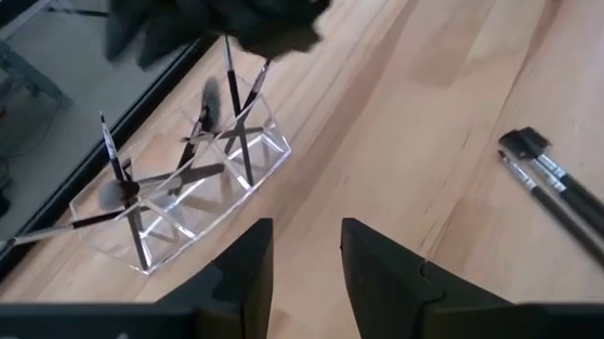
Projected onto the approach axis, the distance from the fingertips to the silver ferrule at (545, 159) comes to 5.7 in.
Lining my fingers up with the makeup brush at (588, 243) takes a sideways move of 7.2 in right.
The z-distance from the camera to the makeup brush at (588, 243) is 8.5 in.
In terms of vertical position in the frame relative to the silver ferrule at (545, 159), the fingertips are further down.
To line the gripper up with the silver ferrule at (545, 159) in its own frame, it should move 7.2 in right and 0.8 in down.
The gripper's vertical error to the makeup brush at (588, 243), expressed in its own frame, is 2.3 in down.
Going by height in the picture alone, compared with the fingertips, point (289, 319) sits lower.
